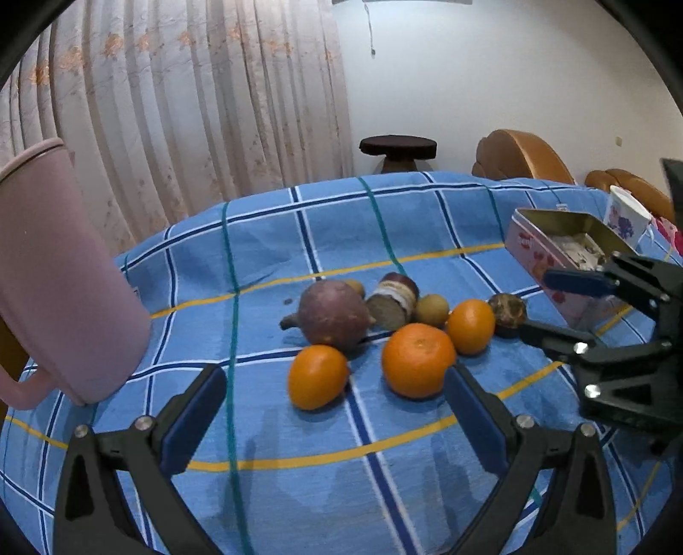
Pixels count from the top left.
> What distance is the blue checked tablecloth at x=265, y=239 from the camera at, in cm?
24.8 cm
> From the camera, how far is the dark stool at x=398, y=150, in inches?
65.0 in
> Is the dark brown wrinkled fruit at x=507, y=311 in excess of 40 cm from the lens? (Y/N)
N
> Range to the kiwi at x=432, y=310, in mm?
179 mm
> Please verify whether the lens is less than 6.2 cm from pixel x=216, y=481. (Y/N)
N
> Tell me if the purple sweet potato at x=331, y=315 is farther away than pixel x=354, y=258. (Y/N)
N
